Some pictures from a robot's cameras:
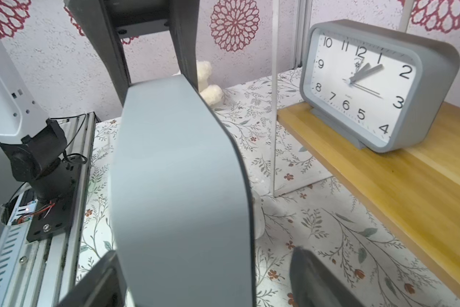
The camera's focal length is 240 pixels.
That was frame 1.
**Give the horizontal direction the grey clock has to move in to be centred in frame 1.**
left

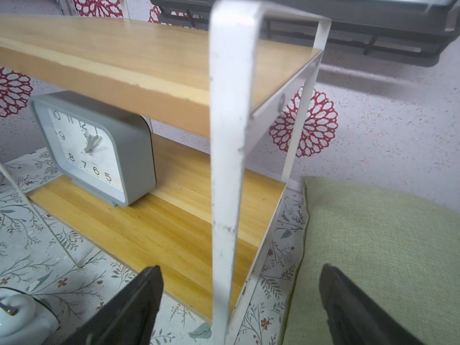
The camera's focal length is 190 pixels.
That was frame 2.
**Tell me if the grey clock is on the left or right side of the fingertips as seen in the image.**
left

